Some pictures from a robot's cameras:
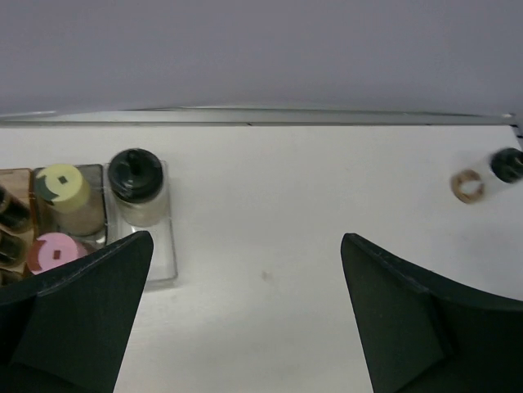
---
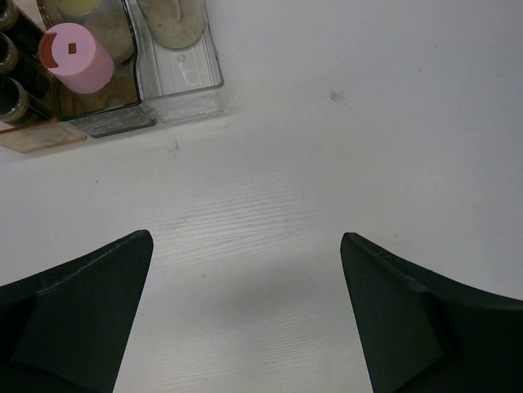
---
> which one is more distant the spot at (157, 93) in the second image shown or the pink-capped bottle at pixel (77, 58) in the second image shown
the spot at (157, 93) in the second image shown
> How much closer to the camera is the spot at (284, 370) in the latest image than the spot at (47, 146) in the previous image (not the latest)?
145mm
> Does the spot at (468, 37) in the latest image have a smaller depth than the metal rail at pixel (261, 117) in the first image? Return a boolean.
true
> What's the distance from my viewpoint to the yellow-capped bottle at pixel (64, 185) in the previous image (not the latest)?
roughly 346mm
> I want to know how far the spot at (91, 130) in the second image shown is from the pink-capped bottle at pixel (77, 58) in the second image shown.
roughly 93mm
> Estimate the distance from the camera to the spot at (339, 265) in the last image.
roughly 341mm
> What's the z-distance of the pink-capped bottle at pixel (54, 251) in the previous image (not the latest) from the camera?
roughly 320mm
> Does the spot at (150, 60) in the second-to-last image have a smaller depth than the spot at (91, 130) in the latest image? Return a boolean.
false
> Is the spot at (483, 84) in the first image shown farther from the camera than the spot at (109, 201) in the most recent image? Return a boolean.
true
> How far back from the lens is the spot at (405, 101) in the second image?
roughly 370mm
